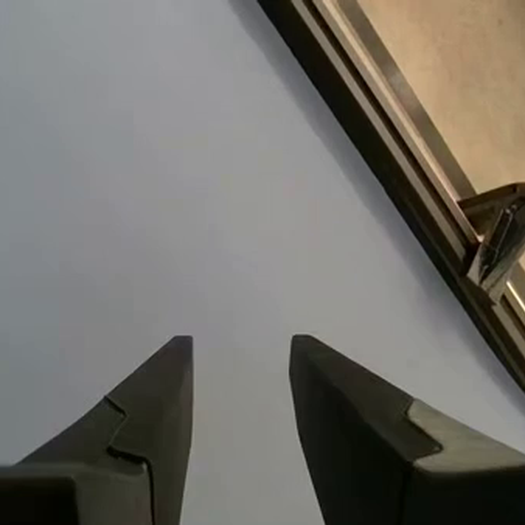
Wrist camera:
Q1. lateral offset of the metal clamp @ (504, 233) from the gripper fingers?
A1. 6.0 inches to the right.

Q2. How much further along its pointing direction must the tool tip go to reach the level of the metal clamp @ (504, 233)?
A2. 6.7 inches.

